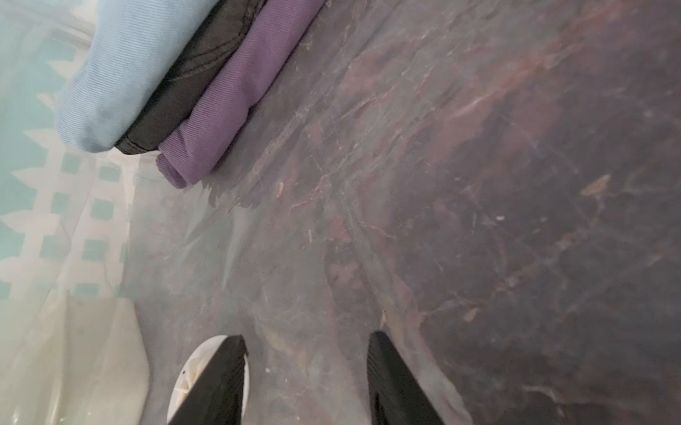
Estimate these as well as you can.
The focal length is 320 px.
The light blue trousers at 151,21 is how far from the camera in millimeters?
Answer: 157 millimetres.
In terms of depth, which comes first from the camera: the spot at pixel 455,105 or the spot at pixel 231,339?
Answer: The spot at pixel 231,339.
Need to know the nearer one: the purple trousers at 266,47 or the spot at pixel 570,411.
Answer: The spot at pixel 570,411.
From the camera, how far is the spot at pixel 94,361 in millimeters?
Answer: 264 millimetres.
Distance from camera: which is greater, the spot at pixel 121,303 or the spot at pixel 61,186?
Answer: The spot at pixel 61,186.
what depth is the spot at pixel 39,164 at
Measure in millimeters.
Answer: 425 millimetres.
